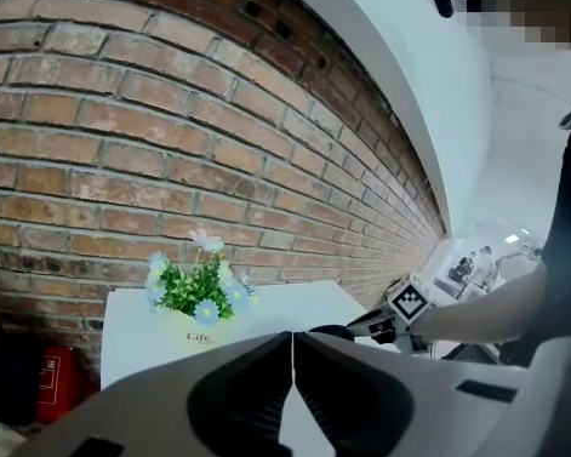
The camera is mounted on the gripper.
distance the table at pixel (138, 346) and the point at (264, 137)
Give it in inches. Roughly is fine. 19
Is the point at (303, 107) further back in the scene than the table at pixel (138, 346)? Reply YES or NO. YES
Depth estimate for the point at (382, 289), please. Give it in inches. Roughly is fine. 56
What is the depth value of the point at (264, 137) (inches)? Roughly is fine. 15
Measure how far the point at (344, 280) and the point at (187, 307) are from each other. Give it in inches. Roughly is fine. 32
